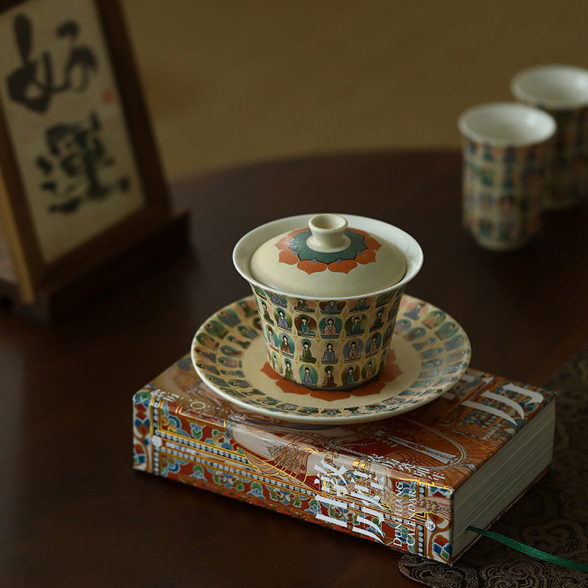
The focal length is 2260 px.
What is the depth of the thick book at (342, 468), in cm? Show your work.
Opposite edges: (137, 391), (523, 494)
True size ~ 20.7 cm
Apparent size = sqrt((523 - 137)**2 + (494 - 391)**2) = 400 px
Distance from the camera = focal length * true size / apparent size = 2260 * 20.7 / 400 = 117.0 cm
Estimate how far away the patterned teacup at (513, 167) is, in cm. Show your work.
Opposite edges: (503, 101), (511, 250)
True size ~ 9.6 cm
Apparent size = sqrt((511 - 503)**2 + (250 - 101)**2) = 149 px
Distance from the camera = focal length * true size / apparent size = 2260 * 9.6 / 149 = 145.6 cm
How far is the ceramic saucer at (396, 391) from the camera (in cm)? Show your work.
Opposite edges: (192, 361), (470, 358)
True size ~ 14.7 cm
Apparent size = sqrt((470 - 192)**2 + (361 - 358)**2) = 278 px
Distance from the camera = focal length * true size / apparent size = 2260 * 14.7 / 278 = 119.5 cm
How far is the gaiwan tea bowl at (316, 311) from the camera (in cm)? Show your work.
Opposite edges: (232, 260), (423, 260)
True size ~ 9.8 cm
Apparent size = 423 - 232 = 191 px
Distance from the camera = focal length * true size / apparent size = 2260 * 9.8 / 191 = 116.0 cm
